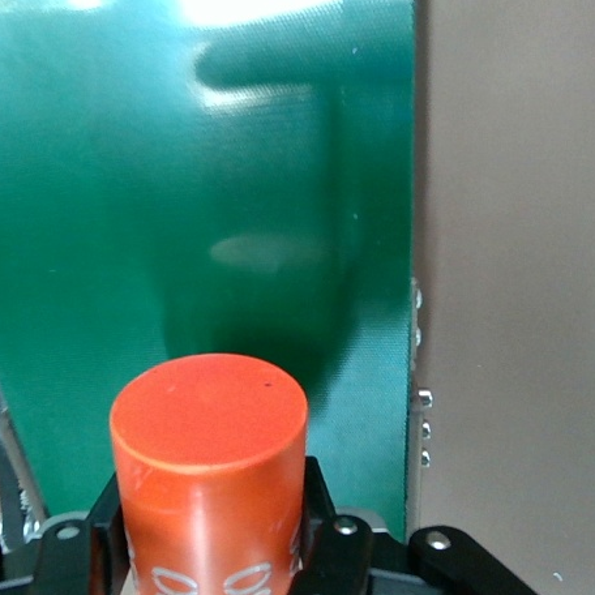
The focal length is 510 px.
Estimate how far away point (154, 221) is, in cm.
15.4
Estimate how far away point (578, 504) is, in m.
0.269
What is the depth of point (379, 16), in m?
0.125
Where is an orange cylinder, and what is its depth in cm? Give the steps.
Location: (209, 427)
Edge pixels: (118, 476), (303, 476)
Size in the image = 303 - 118 = 185 px
Actual size: about 4.1 cm
Distance = focal length * actual size / size in the image = 510 * 4.1 / 185 = 11.3 cm
